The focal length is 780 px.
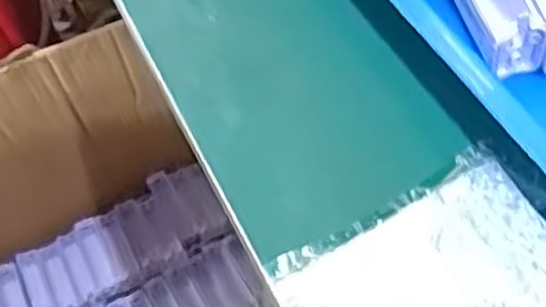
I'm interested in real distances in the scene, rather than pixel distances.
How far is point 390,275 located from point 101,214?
2.593ft

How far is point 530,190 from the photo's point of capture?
13.70 inches

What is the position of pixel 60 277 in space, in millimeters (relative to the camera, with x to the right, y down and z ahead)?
(-279, 162, 1093)

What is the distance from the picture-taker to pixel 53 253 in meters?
1.09

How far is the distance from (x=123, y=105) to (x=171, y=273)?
11.18 inches

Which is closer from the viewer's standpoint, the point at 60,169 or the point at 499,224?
the point at 499,224

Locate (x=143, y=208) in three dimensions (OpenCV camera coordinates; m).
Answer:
(-0.174, 0.073, 1.095)

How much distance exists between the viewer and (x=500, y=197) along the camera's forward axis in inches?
13.59

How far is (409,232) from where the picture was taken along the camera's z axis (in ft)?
1.12

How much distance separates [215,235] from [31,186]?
0.862 ft

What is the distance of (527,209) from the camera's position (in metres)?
0.34

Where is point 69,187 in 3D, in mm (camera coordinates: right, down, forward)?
(-229, 37, 927)

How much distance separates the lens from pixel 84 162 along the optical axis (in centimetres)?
90.8

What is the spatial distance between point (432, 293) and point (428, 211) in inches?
1.39

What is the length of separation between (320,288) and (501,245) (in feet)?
0.26

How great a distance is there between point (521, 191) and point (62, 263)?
0.85 metres

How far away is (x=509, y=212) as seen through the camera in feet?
1.12

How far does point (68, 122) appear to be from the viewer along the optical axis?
34.24 inches

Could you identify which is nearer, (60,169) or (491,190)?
(491,190)

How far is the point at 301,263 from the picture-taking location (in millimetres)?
342
